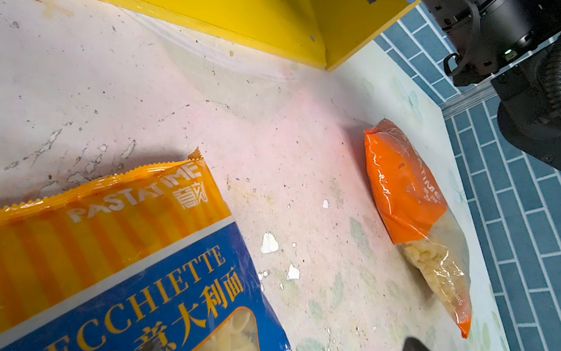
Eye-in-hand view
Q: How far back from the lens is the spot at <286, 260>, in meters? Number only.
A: 0.277
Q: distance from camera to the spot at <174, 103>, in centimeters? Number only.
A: 24.9
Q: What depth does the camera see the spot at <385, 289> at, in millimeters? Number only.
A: 369
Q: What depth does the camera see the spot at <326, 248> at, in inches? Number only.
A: 12.6
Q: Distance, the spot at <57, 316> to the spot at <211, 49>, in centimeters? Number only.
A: 24.5
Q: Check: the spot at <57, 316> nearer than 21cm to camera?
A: yes
